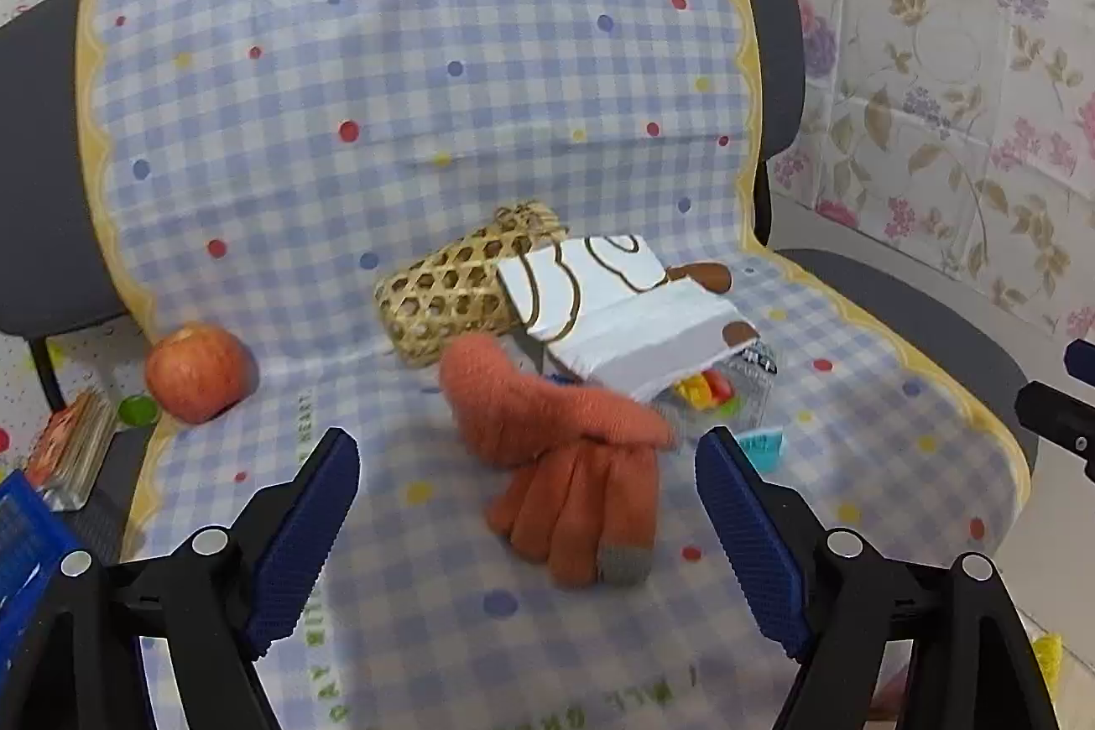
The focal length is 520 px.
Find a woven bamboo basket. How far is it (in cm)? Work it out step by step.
Location: (442, 295)
Edge pixels: (451, 241), (506, 331)
Size in the image = √((506 - 451)² + (331 - 241)²) = 105 px
Real size ≈ 7.3 cm
Depth = focal length × real size / size in the image = 520 × 7.3 / 105 = 36.2 cm
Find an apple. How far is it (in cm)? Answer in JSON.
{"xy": [200, 372], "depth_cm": 30.7}
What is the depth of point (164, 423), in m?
0.327
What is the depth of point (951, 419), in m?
0.259
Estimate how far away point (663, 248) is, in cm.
47.5
